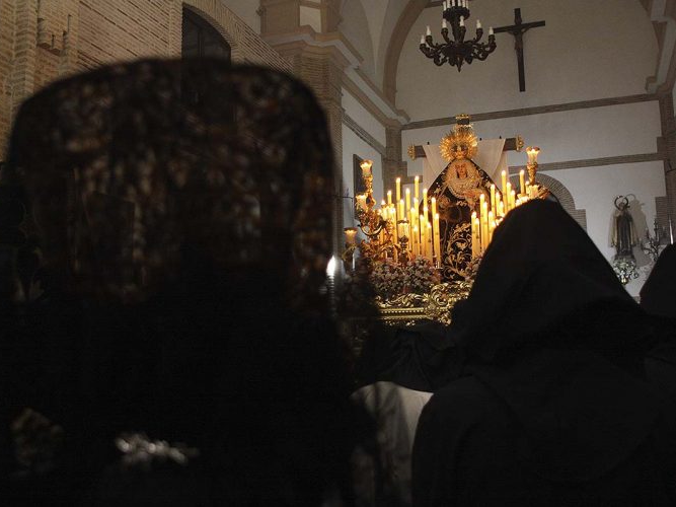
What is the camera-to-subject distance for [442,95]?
18495 mm

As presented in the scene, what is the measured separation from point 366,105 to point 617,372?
1552 centimetres

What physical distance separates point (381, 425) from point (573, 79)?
18103 millimetres

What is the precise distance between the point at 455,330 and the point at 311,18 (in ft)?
42.2

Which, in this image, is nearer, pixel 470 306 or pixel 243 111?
pixel 243 111

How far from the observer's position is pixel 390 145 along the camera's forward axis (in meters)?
18.2

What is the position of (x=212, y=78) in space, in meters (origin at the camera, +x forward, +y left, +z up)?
(0.95, 0.19, 0.26)

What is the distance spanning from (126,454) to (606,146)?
17713mm

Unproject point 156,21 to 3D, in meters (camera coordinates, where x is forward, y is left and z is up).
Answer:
(8.36, 2.35, 3.00)

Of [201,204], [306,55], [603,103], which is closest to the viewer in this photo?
[201,204]

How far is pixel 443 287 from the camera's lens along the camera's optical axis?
21.2ft

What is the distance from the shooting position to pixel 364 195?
748 centimetres

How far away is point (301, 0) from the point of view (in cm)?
1322

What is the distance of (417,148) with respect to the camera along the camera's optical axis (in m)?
10.9

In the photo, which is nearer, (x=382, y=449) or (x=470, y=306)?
(x=382, y=449)

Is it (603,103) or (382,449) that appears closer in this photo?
(382,449)

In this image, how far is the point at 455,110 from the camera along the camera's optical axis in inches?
722

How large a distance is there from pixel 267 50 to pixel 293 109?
12.0 meters

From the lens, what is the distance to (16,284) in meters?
0.96

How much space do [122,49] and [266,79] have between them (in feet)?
24.5

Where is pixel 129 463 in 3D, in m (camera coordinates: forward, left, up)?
(0.89, 0.29, -0.29)

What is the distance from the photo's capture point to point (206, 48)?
33.9 feet

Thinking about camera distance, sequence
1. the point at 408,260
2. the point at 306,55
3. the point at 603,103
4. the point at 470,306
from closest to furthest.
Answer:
the point at 470,306 → the point at 408,260 → the point at 306,55 → the point at 603,103
